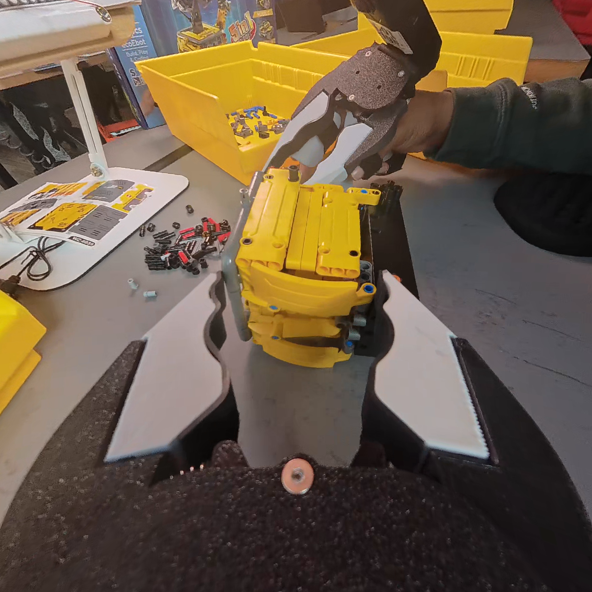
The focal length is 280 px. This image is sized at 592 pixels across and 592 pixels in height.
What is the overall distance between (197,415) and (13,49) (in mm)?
329

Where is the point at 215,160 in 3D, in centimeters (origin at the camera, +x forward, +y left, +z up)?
(41.0, 11.6, 19.6)

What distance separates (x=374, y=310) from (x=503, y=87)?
0.965ft

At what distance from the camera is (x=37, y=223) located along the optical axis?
0.324m

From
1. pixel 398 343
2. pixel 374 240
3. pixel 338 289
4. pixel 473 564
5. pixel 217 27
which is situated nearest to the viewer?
pixel 473 564

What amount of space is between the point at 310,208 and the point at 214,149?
11.44 inches

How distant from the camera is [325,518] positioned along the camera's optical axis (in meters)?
0.046

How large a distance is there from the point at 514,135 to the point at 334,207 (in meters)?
0.251

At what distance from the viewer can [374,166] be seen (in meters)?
0.281

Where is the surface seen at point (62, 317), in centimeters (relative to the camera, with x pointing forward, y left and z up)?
(24.8, 20.2, -1.9)

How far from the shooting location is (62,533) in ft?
0.159

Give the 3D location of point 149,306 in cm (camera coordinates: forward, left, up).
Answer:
(24.8, 12.8, -1.0)

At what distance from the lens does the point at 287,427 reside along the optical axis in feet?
0.565

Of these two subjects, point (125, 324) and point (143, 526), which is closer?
point (143, 526)

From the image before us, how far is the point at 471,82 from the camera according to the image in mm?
449

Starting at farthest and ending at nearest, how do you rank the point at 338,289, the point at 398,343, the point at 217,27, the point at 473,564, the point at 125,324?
the point at 217,27 → the point at 125,324 → the point at 338,289 → the point at 398,343 → the point at 473,564

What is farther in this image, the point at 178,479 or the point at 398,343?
the point at 398,343

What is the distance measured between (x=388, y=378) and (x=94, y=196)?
420 mm

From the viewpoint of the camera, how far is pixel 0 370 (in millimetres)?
176

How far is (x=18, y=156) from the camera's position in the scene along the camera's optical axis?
220.2cm

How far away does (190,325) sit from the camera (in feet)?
0.317

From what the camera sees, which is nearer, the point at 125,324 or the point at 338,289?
the point at 338,289

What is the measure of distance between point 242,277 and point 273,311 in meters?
0.026
